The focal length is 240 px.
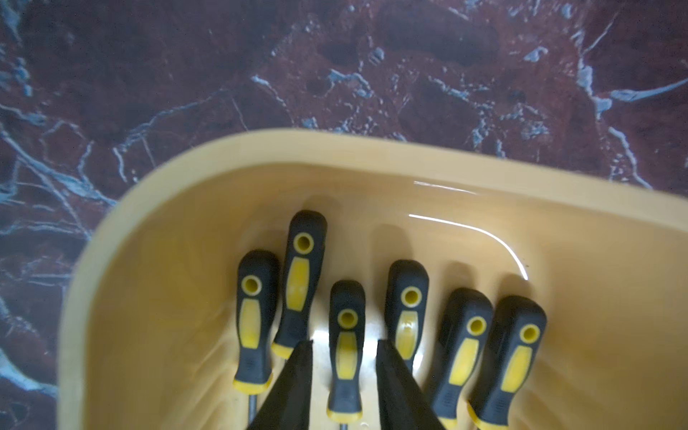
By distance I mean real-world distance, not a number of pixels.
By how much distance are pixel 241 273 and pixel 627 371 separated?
0.139 meters

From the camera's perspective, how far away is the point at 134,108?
10.7 cm

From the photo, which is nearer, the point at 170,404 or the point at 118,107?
the point at 170,404

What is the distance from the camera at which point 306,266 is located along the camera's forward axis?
0.098 metres

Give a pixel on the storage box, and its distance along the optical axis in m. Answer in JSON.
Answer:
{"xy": [335, 149], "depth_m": 0.045}

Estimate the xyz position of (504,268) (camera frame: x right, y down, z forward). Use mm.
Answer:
(75, 24, 112)

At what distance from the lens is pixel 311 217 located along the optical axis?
0.322ft

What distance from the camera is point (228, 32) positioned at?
4.04 inches

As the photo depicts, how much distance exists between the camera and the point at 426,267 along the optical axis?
0.368ft

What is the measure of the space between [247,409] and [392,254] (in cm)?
10.2

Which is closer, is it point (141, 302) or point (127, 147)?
point (141, 302)

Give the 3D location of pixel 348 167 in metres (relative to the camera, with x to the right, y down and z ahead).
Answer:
(0.001, -0.008, 0.045)

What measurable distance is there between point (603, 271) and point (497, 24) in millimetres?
98

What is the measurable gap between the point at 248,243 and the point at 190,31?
0.088 meters

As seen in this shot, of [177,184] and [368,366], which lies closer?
[177,184]

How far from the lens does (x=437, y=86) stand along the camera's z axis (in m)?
0.105

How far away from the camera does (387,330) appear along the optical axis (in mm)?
108

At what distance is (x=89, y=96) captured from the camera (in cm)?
10.6
